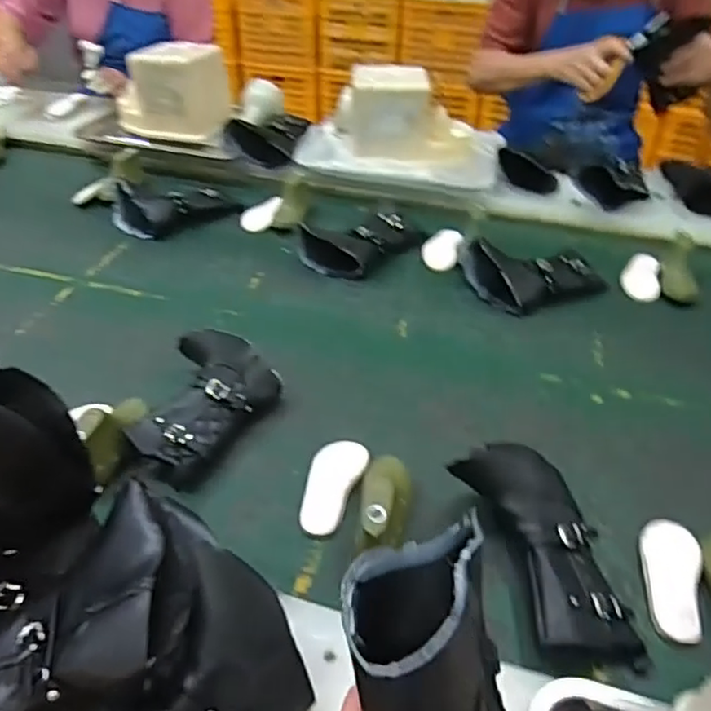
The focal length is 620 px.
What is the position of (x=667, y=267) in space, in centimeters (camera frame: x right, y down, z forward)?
(50.9, -14.3, 101.7)

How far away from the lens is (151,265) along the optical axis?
3.386ft

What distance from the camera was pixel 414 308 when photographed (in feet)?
3.167

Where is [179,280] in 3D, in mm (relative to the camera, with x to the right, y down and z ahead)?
(-283, -120, 1004)

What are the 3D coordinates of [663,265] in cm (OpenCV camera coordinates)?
(50.6, -14.8, 102.6)

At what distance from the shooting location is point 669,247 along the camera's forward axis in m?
1.023

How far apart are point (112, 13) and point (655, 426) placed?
1.634m

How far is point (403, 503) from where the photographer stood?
0.637 metres

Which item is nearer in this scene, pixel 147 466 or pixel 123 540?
pixel 123 540

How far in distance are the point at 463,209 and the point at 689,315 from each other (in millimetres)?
394

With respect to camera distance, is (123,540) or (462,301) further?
(462,301)

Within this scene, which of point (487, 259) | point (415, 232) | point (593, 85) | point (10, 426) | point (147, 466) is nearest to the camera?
point (10, 426)

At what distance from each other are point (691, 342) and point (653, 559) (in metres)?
0.435

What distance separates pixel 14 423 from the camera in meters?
0.399

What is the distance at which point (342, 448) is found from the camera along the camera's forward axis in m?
0.706

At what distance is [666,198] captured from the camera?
1131mm

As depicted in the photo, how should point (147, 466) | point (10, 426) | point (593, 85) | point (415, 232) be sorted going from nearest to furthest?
1. point (10, 426)
2. point (147, 466)
3. point (415, 232)
4. point (593, 85)

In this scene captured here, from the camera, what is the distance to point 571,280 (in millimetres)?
973

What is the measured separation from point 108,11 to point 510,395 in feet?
4.914

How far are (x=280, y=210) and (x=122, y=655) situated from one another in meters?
0.906

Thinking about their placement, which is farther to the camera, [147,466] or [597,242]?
[597,242]

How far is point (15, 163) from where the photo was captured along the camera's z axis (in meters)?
1.374

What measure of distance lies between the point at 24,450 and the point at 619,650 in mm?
500
